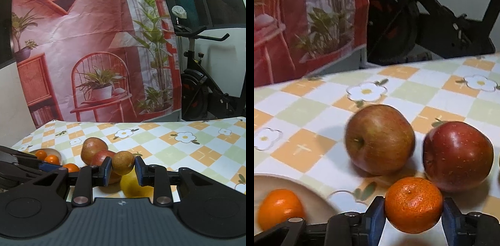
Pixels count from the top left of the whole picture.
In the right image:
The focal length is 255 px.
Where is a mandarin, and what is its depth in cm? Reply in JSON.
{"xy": [413, 205], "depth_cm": 13.4}
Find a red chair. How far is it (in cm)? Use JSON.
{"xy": [270, 33], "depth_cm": 72.0}
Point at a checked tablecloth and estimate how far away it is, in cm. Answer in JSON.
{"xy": [298, 120], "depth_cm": 29.5}
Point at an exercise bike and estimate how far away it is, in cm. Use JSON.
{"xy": [444, 11], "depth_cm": 92.2}
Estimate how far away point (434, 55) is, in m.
1.315
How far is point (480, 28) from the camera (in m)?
1.050
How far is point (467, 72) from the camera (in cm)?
42.1
